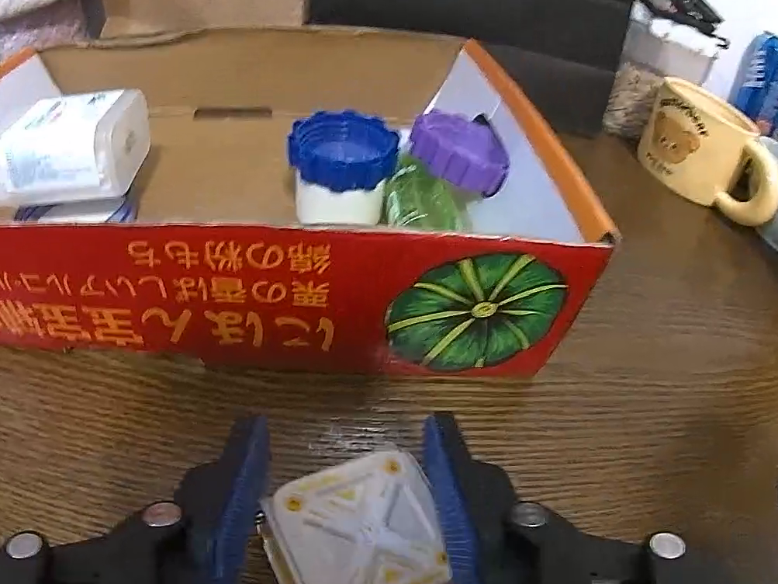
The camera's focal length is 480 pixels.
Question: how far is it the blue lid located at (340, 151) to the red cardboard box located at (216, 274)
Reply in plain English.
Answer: It's about 104 millimeters.

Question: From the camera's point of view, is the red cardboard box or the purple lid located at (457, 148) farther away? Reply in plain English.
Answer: the purple lid

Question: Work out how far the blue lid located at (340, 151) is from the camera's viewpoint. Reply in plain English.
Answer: Roughly 213 millimeters.

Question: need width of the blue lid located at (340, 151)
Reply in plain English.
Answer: Just about 50 millimeters.

